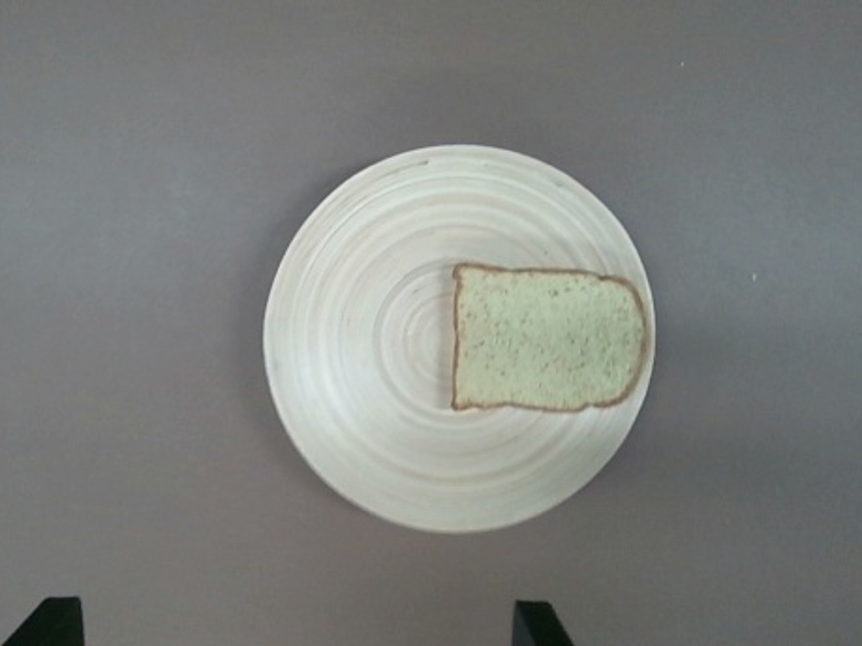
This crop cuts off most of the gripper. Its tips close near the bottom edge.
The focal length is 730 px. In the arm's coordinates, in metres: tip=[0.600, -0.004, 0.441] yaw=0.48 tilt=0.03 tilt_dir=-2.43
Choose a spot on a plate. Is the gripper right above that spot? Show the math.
Plate: at (361, 303)
Where the gripper would land: (347, 394)
Offset right in the picture ≈ 0.012 m
Offset up in the picture ≈ 0.074 m
Picture right, in the arm's axes = (cos(yaw), sin(yaw)) = (cos(0.48), sin(0.48)) = (0.887, 0.462)
Picture up, in the arm's axes = (-sin(yaw), cos(yaw)) = (-0.462, 0.887)
Move = offset right * picture right + offset up * picture up = 0.012 * (0.887, 0.462) + 0.074 * (-0.462, 0.887) = (-0.024, 0.071) m
New position = tip + move = (0.600, -0.004) + (-0.024, 0.071) = (0.576, 0.067) m
Distance to move = sqrt((-0.024)^2 + 0.071^2) = 0.075 m
Lined up (within 0.02 m)? 0.075 >= 0.02, so no
